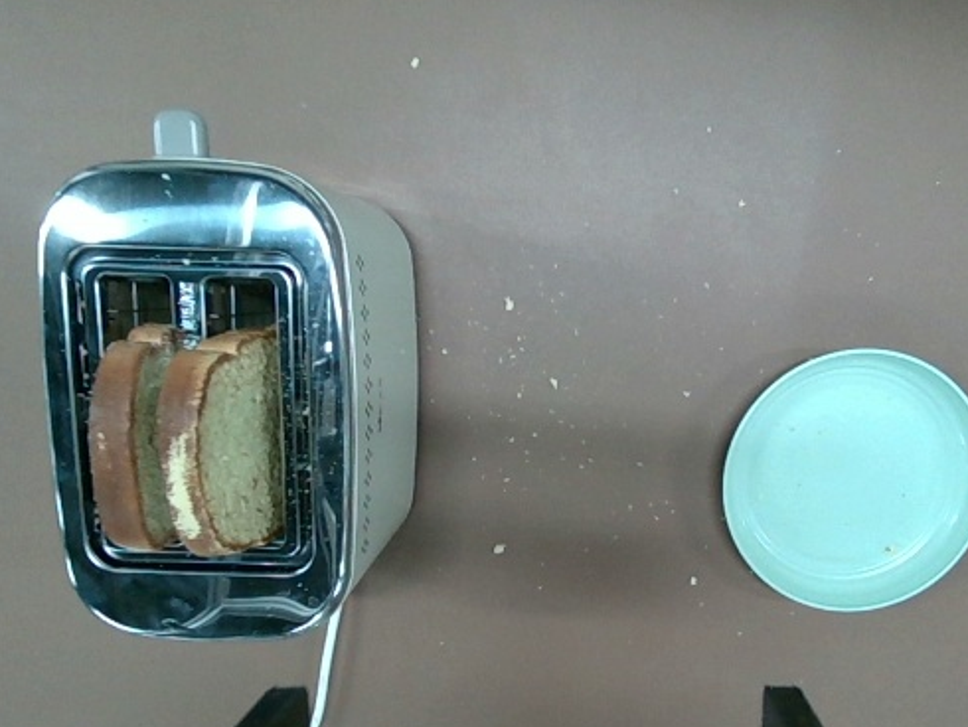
Is the slice or the plate @ 860,465 wider in reality?
plate
Toward the toaster in the image: is the plate @ 860,465 moved up or down?
up
From the camera's viewpoint, does the plate @ 860,465 sit closer or farther than the slice?
farther
hey, quick one: if someone slid the plate @ 860,465 over to the toaster, would it be getting closer to the camera or farther from it?
closer
Which way must the slice move to reach the plate @ 860,465, left or right?
right
